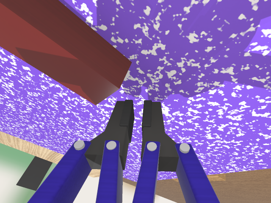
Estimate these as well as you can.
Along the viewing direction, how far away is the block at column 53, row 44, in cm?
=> approximately 7.3 cm
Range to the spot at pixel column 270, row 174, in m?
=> approximately 1.688 m
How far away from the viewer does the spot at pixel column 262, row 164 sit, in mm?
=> approximately 148 mm
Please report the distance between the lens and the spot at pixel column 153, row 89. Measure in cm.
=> approximately 10.9 cm
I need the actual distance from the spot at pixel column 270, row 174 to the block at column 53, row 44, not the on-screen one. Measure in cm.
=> approximately 237.9 cm
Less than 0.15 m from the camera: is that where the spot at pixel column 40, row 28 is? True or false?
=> true
